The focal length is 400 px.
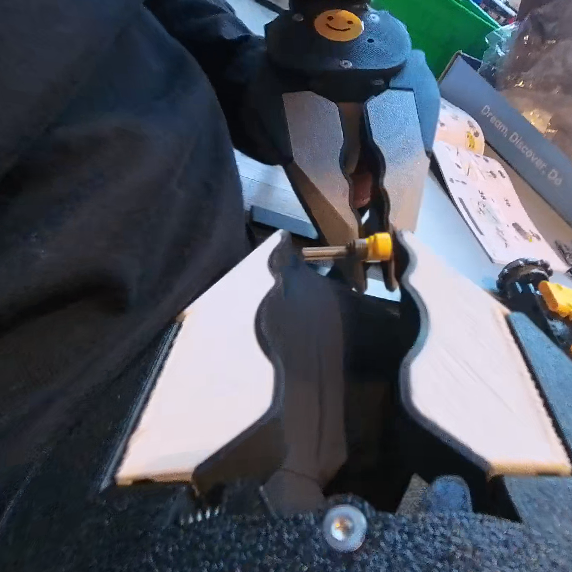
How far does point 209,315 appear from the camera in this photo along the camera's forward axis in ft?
0.32

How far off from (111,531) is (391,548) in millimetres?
38

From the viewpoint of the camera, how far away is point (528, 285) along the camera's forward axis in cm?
24.3

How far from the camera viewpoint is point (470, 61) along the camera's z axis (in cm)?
53.6

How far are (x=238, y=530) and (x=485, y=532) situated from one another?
0.105 ft

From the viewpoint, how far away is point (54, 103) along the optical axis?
0.291 feet

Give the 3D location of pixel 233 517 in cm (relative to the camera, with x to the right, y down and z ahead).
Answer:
(-0.6, 3.1, 5.7)

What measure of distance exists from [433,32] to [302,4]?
464 mm

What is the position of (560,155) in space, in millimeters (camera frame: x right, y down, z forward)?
(345, -164, 441)

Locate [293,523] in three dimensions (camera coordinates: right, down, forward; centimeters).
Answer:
(0.2, 3.1, 5.4)

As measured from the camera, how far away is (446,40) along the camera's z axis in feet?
1.84

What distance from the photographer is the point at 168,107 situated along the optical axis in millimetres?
141

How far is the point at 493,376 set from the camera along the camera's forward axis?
0.242ft

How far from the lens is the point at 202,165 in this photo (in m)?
0.14

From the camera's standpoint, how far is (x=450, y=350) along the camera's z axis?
81mm
